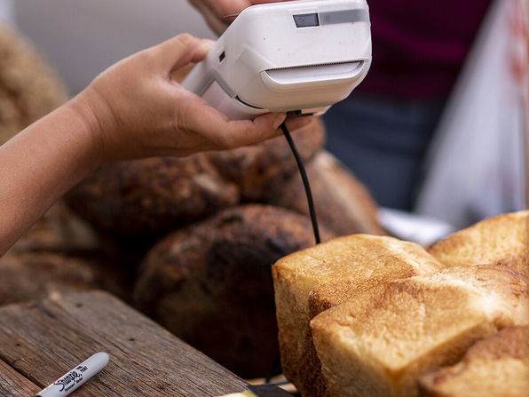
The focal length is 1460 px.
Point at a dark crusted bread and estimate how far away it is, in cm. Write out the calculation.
Pixel: (223, 284)
Edges: (191, 344), (265, 207)
Apparent size = √((265 - 191)² + (344 - 207)²) = 156 px
True size ≈ 10.0 cm
Distance from the camera = focal length × true size / apparent size = 1460 × 10.0 / 156 = 93.6 cm
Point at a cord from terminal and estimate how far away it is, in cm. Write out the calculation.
Pixel: (303, 182)
Edges: (283, 122), (320, 242)
Apparent size = √((320 - 283)² + (242 - 122)²) = 126 px
True size ≈ 7.9 cm
Distance from the camera = focal length × true size / apparent size = 1460 × 7.9 / 126 = 91.5 cm
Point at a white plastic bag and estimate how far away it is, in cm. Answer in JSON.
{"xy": [486, 121], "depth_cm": 131.4}
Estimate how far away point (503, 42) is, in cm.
130.4
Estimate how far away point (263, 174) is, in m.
1.028
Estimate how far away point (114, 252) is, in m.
1.060
